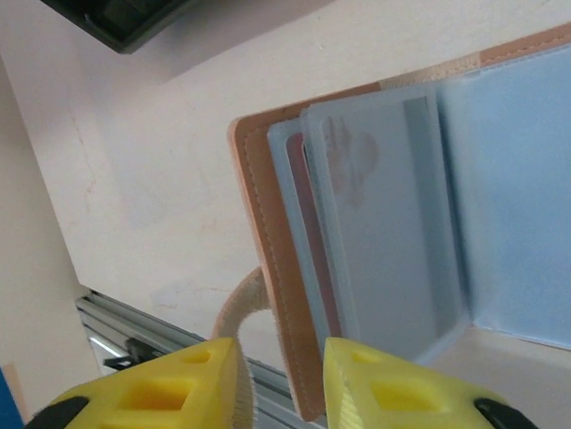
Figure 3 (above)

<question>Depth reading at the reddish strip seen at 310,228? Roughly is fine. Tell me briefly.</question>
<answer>Maybe 11 cm.</answer>
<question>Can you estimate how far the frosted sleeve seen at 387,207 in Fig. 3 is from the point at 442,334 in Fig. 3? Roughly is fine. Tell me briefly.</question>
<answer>About 6 cm.</answer>
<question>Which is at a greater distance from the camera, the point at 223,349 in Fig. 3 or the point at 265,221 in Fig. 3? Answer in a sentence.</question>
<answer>It's the point at 265,221 in Fig. 3.</answer>
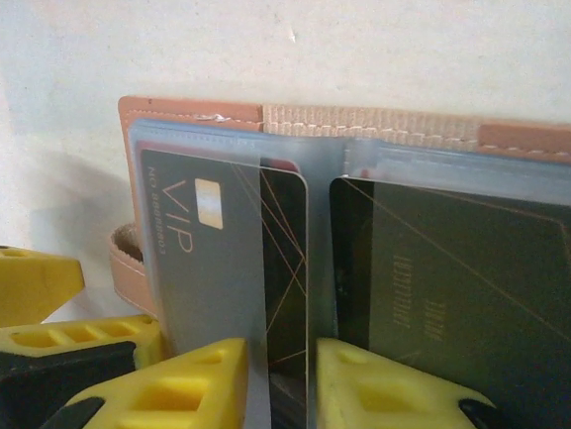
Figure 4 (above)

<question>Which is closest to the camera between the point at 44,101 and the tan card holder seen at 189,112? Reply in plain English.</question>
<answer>The tan card holder seen at 189,112, by the look of it.</answer>
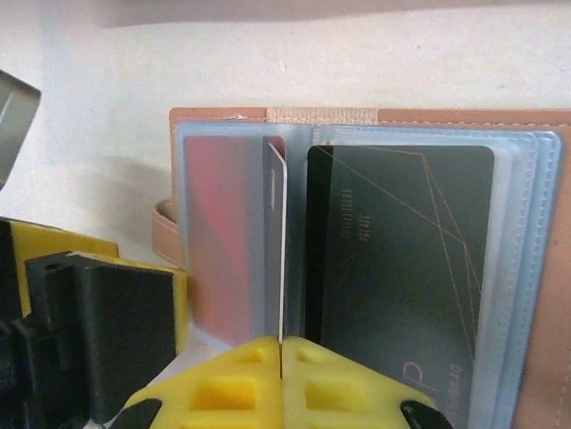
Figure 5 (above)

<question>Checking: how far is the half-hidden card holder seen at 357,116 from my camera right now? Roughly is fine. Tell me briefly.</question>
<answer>Close to 12 cm.</answer>
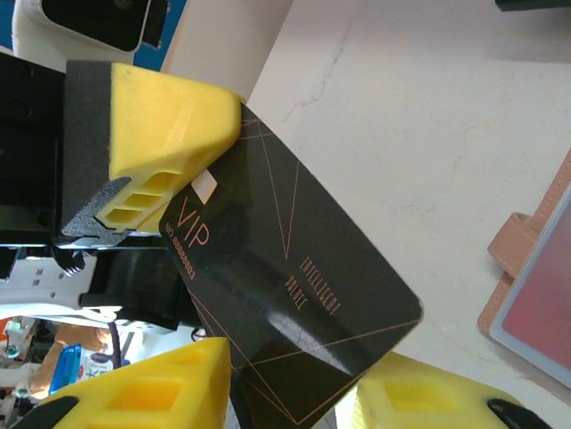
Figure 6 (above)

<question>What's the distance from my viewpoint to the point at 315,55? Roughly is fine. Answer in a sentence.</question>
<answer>That's 45 cm.</answer>
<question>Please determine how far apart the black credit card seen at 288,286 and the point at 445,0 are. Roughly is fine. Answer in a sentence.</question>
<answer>The distance is about 30 cm.</answer>
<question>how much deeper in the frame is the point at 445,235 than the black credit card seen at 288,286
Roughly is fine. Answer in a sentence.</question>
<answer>Depth difference is 14 cm.</answer>
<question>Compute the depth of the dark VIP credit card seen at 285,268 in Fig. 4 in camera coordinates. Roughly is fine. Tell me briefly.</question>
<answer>Looks like 8 cm.</answer>
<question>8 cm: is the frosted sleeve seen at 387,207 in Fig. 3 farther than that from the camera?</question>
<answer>yes</answer>
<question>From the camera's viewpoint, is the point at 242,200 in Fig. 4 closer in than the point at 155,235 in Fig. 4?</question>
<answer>yes</answer>
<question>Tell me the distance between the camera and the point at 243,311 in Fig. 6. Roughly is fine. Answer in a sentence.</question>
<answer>That's 10 cm.</answer>
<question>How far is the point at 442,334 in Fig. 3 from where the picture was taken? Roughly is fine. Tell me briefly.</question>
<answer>Roughly 14 cm from the viewpoint.</answer>
